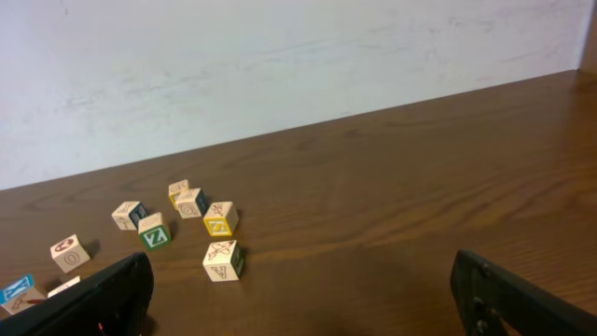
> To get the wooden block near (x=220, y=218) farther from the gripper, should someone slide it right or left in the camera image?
Left
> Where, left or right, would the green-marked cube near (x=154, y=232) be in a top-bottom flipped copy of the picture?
Left
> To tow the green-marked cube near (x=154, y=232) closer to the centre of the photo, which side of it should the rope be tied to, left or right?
Right
